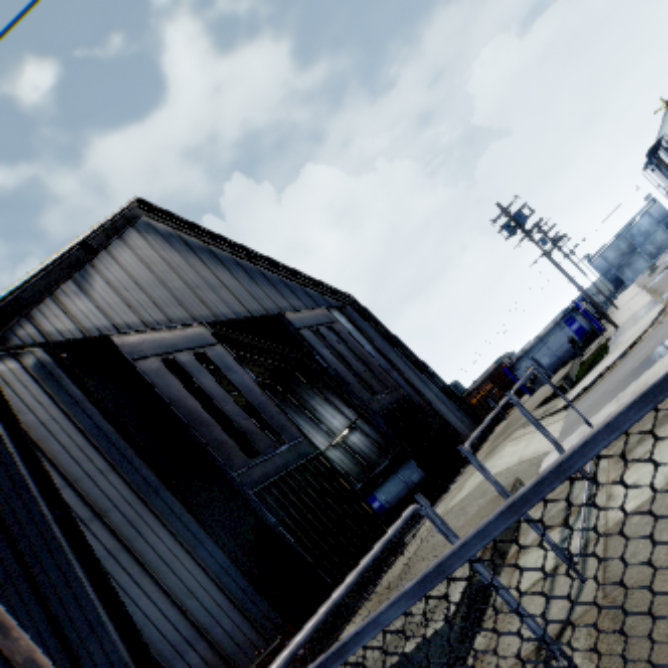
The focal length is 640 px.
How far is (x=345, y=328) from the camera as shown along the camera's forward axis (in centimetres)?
3237

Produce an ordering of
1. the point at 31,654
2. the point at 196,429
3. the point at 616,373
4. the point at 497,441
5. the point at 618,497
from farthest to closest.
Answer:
the point at 497,441 > the point at 616,373 > the point at 196,429 > the point at 618,497 > the point at 31,654

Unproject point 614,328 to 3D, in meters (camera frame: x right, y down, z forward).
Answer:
(16.74, -0.23, 36.76)

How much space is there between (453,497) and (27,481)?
45.1 ft

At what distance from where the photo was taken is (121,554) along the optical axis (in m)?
14.0

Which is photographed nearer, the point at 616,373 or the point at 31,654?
the point at 31,654

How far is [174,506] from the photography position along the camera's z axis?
1608 centimetres

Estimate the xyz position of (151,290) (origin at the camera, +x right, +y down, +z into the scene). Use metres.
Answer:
(-6.07, -1.32, 23.26)

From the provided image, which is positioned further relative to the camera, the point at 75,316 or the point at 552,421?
the point at 552,421

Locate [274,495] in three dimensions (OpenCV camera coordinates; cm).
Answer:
(-166, 477, 1863)

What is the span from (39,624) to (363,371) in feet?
61.0

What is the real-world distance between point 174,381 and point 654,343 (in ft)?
51.0

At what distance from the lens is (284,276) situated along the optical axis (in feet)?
106

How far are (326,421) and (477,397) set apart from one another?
12.3m

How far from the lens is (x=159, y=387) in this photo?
19098 millimetres

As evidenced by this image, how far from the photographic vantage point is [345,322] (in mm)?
33451

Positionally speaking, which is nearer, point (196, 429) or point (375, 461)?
point (196, 429)

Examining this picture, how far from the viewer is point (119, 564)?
13801 mm

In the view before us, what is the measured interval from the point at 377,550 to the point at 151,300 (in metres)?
19.2

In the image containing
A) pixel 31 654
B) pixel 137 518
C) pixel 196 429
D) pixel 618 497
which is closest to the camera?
pixel 31 654

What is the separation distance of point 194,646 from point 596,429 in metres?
13.6

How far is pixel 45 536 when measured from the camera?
43.9 feet

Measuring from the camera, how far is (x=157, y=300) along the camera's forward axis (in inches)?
906
